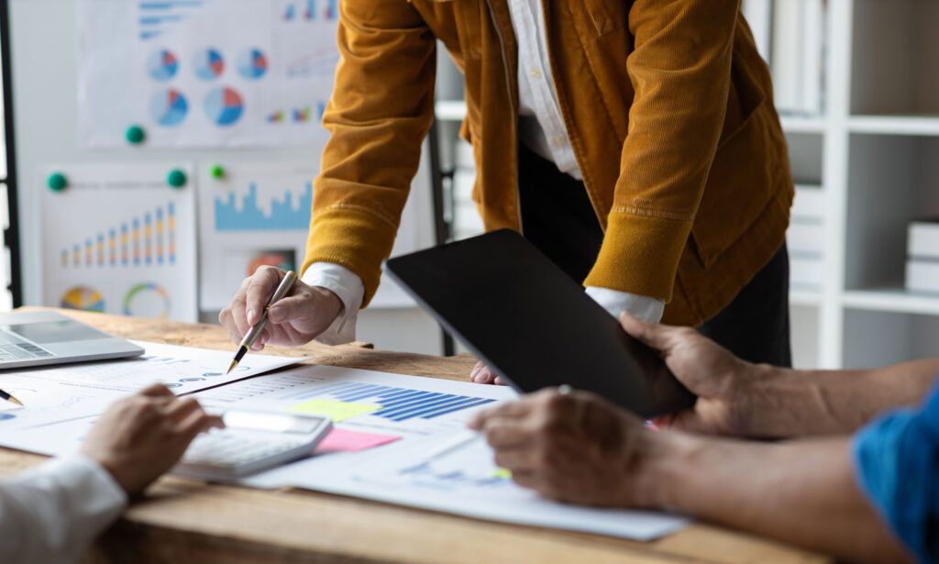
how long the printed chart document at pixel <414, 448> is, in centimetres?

31.8

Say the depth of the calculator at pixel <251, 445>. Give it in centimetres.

99.2

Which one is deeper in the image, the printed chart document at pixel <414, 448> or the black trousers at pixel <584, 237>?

black trousers

